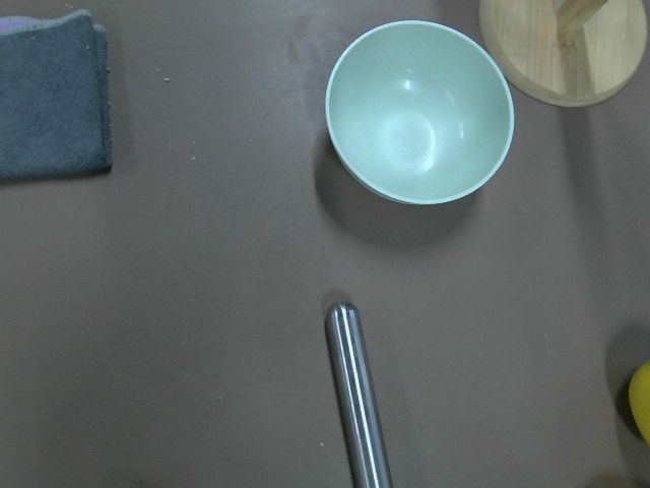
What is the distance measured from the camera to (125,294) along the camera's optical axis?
0.34 metres

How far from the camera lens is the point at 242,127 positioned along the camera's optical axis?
37.0cm

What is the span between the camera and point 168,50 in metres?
0.37

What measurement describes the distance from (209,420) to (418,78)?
0.989 feet

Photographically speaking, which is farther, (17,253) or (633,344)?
(633,344)

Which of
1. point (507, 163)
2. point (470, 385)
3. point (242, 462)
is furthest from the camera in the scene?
point (507, 163)

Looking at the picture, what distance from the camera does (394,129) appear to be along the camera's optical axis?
1.232ft

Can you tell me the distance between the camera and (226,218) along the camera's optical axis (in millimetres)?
359

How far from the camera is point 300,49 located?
1.259ft

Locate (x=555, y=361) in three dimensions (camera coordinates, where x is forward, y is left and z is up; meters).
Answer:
(0.367, -0.179, -0.093)

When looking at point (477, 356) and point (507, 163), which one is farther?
point (507, 163)

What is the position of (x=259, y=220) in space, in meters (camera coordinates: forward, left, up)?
(0.361, 0.051, 0.017)

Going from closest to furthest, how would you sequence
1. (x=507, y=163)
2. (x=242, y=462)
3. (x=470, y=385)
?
(x=242, y=462) < (x=470, y=385) < (x=507, y=163)

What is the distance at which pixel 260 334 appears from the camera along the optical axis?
34.9cm

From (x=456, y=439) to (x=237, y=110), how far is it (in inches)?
11.95

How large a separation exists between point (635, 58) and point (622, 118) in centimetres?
5.3

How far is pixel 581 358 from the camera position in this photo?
14.52 inches

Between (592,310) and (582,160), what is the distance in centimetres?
12.5

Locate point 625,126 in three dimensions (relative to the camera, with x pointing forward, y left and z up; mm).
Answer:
(402, -257, 100)

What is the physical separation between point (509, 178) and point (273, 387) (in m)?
0.25

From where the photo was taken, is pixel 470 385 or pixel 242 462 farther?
pixel 470 385

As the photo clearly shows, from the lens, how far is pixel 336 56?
1.267 feet

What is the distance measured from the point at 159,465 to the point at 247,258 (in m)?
0.16
